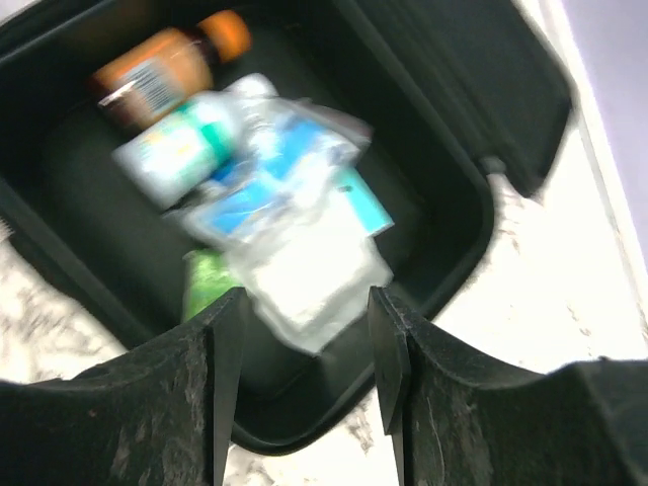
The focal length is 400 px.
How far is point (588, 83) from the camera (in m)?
0.426
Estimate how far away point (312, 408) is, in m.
0.236
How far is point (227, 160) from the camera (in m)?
0.257
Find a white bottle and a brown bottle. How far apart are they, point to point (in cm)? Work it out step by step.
White bottle: pixel (178, 152), depth ~ 23.3 cm
Brown bottle: pixel (147, 81), depth ~ 23.2 cm
Gap in the image plane ~ 4.6 cm
Depth gap = 23.3 - 23.2 = 0.1 cm
Straight-line distance = sqrt(gap in the image plane**2 + depth gap**2) = sqrt(4.6**2 + 0.1**2) = 4.6 cm
